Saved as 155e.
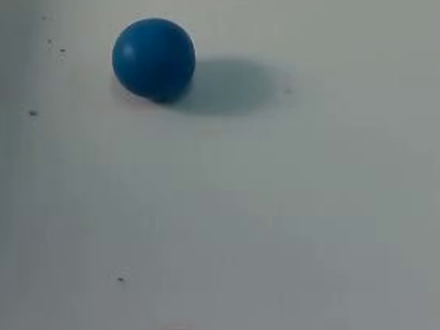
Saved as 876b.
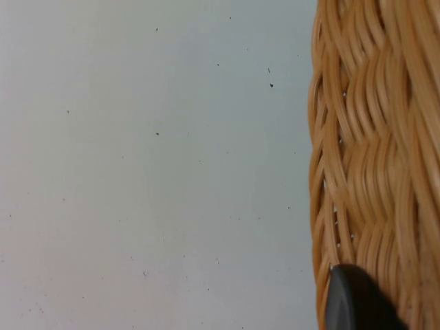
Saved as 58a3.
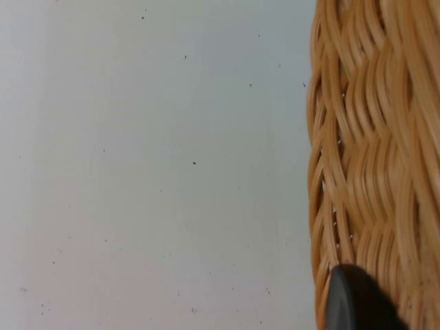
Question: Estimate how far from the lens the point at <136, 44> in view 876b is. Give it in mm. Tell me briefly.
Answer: 267 mm.

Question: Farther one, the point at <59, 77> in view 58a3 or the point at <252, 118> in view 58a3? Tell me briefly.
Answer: The more distant is the point at <252, 118> in view 58a3.

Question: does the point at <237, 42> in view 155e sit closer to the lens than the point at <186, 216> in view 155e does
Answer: No

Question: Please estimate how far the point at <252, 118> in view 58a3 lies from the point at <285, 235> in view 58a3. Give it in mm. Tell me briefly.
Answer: I get 79 mm.

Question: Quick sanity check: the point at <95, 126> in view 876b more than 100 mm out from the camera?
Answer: Yes

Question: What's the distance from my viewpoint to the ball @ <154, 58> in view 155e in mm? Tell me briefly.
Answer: Maybe 492 mm.

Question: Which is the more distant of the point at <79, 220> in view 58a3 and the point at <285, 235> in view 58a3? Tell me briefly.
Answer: It would be the point at <285, 235> in view 58a3.

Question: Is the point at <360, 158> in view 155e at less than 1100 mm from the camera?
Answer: Yes

